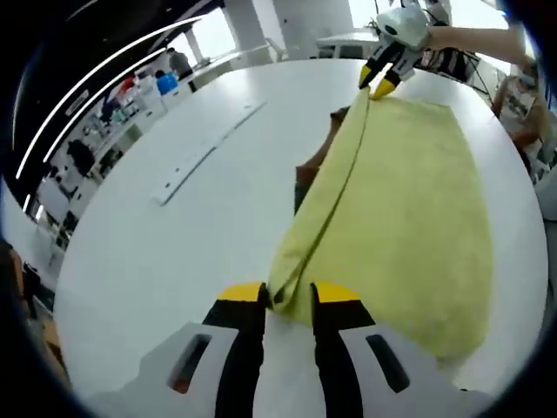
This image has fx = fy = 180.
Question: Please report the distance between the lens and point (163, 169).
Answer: 292 millimetres

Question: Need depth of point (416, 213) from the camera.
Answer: 128 millimetres

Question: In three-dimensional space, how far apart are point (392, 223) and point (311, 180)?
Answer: 87 millimetres

